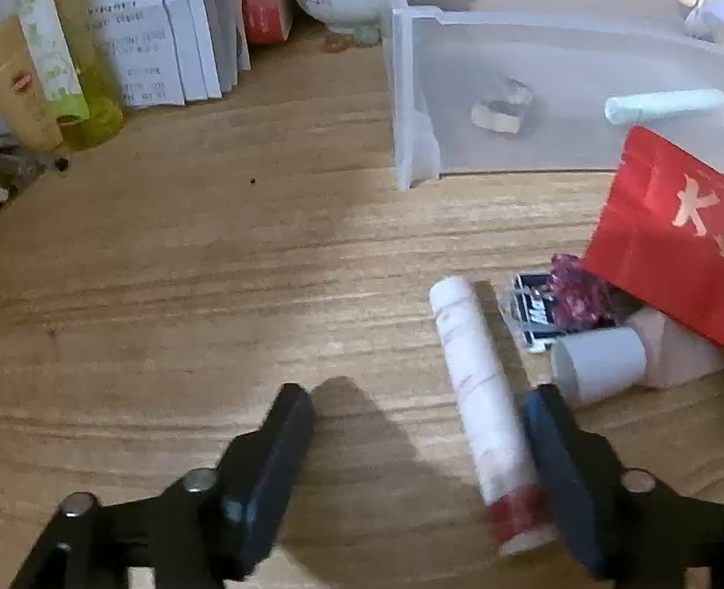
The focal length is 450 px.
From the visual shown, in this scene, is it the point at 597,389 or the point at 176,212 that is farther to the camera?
the point at 176,212

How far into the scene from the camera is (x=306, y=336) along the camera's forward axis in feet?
0.485

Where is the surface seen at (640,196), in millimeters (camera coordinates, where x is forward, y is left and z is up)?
(112, -83, 29)

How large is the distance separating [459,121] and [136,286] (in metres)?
0.147

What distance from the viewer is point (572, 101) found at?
152 mm

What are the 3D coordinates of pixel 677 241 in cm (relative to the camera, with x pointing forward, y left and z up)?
(10.9, -9.4, 1.5)

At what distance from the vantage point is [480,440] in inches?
4.30

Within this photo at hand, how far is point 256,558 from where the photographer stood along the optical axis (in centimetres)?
7.1

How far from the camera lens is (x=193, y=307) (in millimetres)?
160

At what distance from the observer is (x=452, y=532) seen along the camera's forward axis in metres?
0.106

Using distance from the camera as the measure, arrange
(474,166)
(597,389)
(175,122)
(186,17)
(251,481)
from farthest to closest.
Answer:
1. (175,122)
2. (186,17)
3. (474,166)
4. (597,389)
5. (251,481)

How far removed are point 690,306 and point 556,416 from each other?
0.058 m

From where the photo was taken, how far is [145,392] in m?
0.140

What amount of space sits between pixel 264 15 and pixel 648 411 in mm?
313

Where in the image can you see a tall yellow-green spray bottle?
(51, 15)

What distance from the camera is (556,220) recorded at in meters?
0.169

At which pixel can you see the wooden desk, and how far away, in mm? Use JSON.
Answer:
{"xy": [167, 284], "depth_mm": 168}

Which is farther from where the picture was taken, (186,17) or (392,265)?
(186,17)

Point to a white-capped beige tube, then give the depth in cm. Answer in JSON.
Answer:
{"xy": [630, 359], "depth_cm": 10.8}

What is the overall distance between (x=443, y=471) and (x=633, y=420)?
6.2cm

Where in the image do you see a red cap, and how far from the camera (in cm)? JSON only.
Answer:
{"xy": [519, 512], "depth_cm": 9.3}
